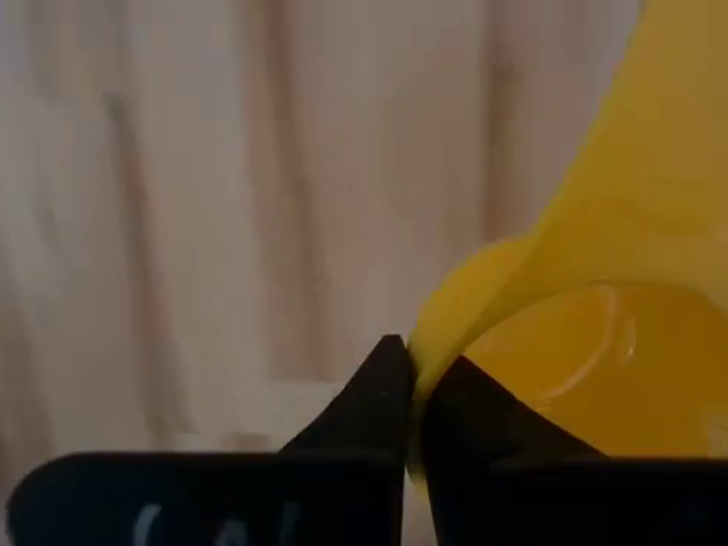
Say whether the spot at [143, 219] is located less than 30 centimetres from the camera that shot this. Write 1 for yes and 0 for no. 1
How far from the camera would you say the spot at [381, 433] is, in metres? 0.064
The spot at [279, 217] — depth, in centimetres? 20.4
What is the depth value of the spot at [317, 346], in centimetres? 21.9
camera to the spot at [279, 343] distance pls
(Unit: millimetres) 220
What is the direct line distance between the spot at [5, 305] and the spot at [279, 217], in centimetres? 13.7
